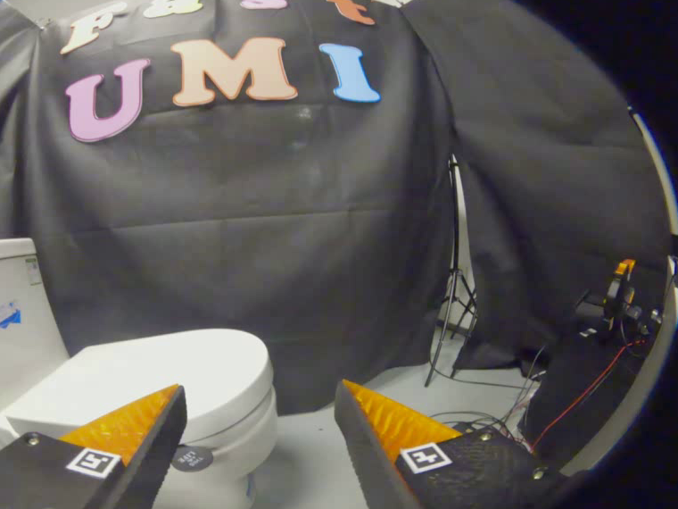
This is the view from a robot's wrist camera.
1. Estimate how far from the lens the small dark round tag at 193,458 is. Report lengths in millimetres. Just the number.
188
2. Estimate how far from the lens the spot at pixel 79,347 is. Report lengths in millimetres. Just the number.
593
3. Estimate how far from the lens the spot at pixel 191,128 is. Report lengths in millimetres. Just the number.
687
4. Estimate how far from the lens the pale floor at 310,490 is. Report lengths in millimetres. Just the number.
493
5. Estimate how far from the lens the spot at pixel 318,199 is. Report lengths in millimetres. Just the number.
808
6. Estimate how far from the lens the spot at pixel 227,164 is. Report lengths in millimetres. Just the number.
738
